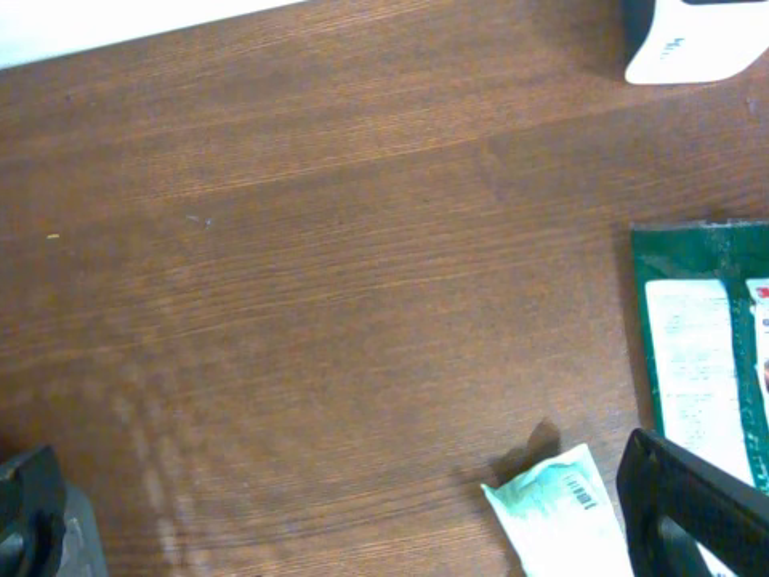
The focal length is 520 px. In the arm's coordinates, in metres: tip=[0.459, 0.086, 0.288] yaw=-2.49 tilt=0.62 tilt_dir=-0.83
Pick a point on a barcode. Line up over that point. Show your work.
Barcode: pixel (577, 489)
Where the gripper would land: (351, 398)
Gap right in the image: about 0.151 m
Gap up in the image: about -0.057 m
Image right, in the arm's axes = (cos(yaw), sin(yaw)) = (cos(-2.49), sin(-2.49)) = (-0.795, -0.606)
Image up, in the arm's axes = (-sin(yaw), cos(yaw)) = (0.606, -0.795)
Move = gap right * image right + gap up * image up = 0.151 * (-0.795, -0.606) + (-0.057) * (0.606, -0.795) = (-0.155, -0.046) m
Target = tip + move = (0.459, 0.086) + (-0.155, -0.046) = (0.304, 0.040) m
Distance to move = sqrt((-0.155)^2 + (-0.046)^2) = 0.162 m
Lined up to begin with (within 0.02 m)? 0.162 >= 0.02, so no
